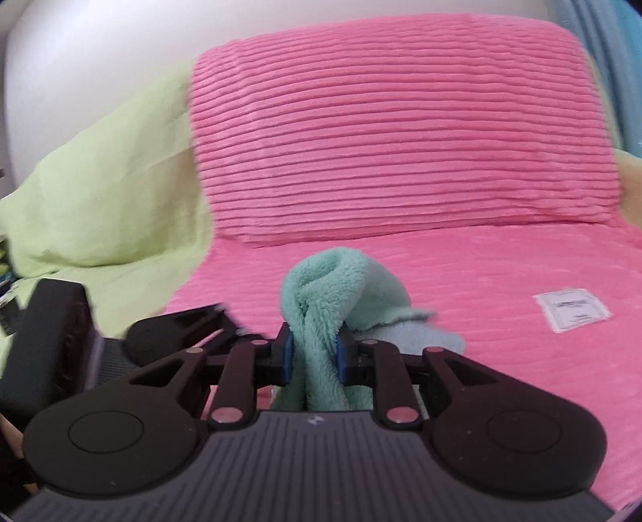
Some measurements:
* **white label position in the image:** [572, 309]
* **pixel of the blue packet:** not in this picture
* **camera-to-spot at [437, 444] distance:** 4.5cm
